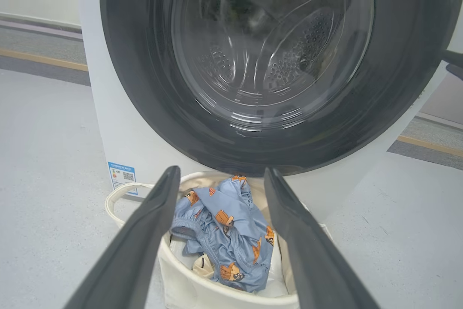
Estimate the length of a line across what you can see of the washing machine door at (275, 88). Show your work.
Real span ≈ 48.1 cm
Opposite edges: (123, 88), (423, 88)
Apparent span = 423 − 123 = 300 px
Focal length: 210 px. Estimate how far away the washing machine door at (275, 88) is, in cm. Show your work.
Distance = focal length × real span ÷ apparent span = 210 × 48.1 ÷ 300 = 33.7 cm
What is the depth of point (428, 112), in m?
1.37
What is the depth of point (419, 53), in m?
0.28
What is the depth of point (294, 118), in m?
0.41
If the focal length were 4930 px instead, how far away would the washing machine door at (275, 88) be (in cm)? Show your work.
Distance = focal length × real span ÷ apparent span = 4930 × 48.1 ÷ 300 = 790.4 cm
